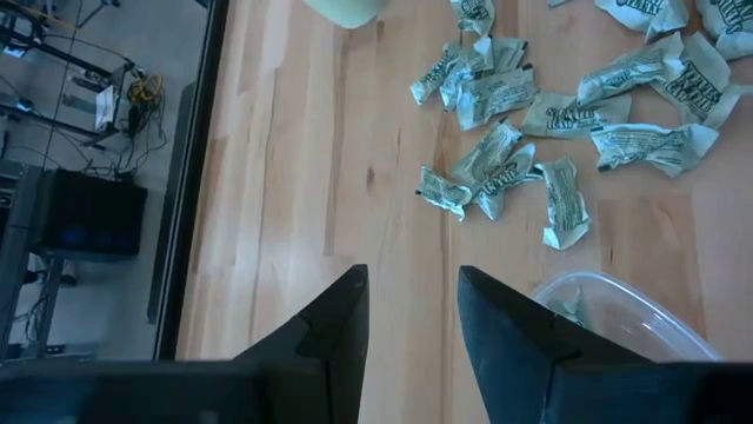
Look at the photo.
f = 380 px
To sit at the horizontal centre of the frame, the small pale packet seen at (x=558, y=119) should move left.
Along the image's vertical axis, the green-and-white Stevia packet seen at (x=733, y=34) is displaced from the small pale packet seen at (x=558, y=119) in this direction: up.
If the green-and-white Stevia packet seen at (x=733, y=34) were picked up and set down at the small pale packet seen at (x=558, y=119), it would have traveled across the image to the left.
